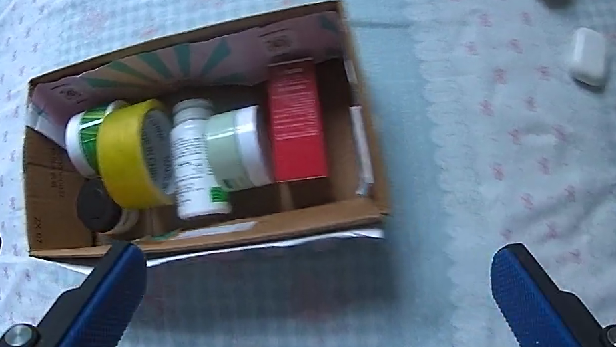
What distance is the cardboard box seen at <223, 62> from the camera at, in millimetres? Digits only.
346
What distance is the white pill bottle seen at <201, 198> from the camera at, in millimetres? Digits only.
330
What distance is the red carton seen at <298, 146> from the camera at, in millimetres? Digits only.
332
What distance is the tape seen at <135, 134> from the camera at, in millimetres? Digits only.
306
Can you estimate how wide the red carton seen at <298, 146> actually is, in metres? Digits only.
0.043
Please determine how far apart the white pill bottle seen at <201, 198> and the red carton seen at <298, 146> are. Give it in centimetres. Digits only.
9.2
